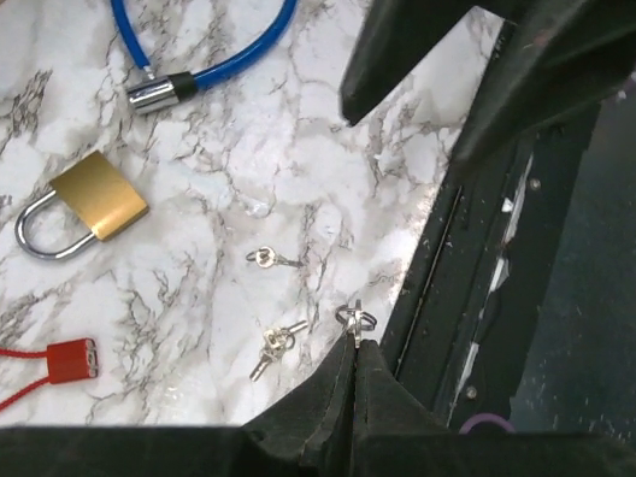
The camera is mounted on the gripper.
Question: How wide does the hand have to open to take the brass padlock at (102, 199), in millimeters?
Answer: I'd estimate 60 mm.

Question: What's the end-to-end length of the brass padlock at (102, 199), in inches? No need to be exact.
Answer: That's around 4 in.

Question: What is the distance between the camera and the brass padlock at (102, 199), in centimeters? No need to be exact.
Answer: Depth: 40 cm.

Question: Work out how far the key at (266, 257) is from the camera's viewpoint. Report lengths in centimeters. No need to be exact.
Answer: 45 cm from the camera.

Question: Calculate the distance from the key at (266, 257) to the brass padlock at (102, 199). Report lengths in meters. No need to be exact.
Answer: That's roughly 0.15 m.

